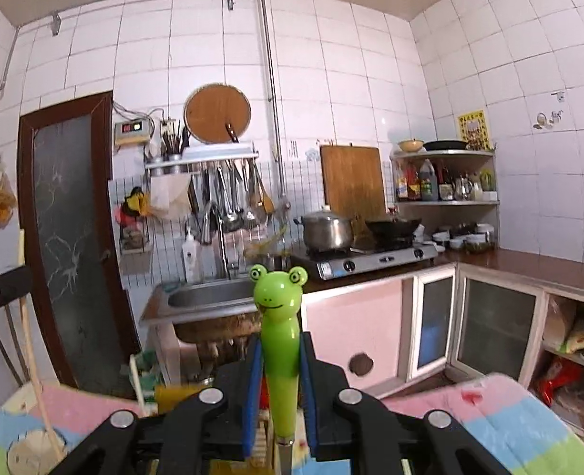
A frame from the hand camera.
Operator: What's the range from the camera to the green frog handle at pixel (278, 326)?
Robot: 0.11 m
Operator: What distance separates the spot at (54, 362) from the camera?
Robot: 1.24 m
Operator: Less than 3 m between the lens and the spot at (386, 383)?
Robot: yes
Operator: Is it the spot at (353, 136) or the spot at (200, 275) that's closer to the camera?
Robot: the spot at (200, 275)
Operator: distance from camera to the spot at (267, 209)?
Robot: 1.56 m
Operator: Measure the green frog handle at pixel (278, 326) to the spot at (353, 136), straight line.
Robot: 1.88 m
